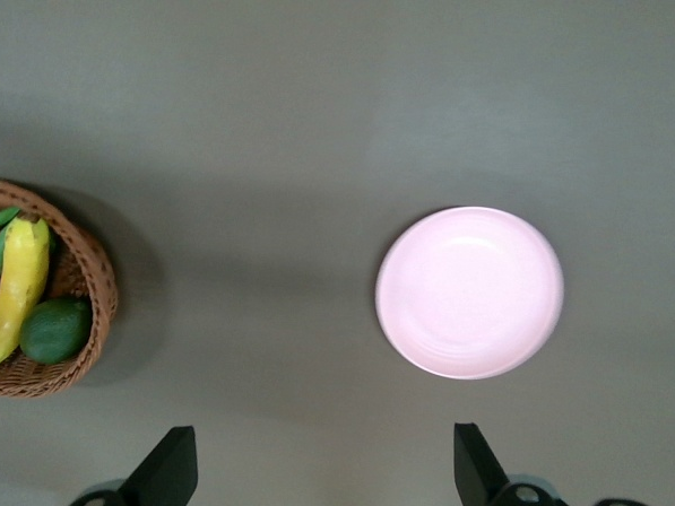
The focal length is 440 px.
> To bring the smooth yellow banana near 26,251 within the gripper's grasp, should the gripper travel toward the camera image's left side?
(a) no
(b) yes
(b)
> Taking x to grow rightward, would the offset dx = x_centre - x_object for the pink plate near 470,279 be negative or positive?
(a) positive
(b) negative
(b)
